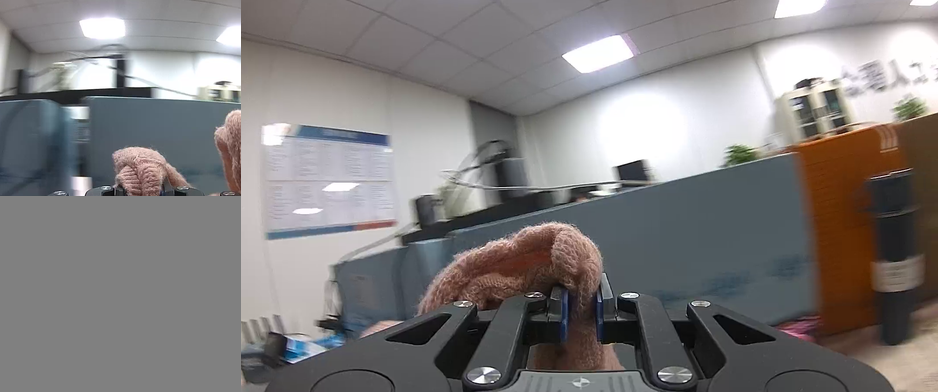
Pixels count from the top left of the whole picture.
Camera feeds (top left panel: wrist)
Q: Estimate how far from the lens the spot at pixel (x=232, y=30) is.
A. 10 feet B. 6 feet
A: A.
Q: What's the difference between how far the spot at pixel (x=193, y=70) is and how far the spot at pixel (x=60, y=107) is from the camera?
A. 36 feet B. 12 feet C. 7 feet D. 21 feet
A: B.
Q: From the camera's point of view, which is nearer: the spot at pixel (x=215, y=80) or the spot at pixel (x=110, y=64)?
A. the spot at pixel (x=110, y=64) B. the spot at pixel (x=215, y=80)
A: A.
